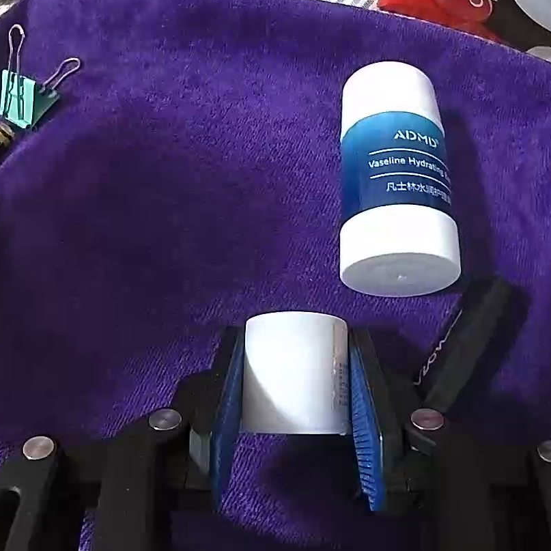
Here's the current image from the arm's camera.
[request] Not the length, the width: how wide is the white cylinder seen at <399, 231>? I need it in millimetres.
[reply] 32
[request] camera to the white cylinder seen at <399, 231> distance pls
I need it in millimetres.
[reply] 107
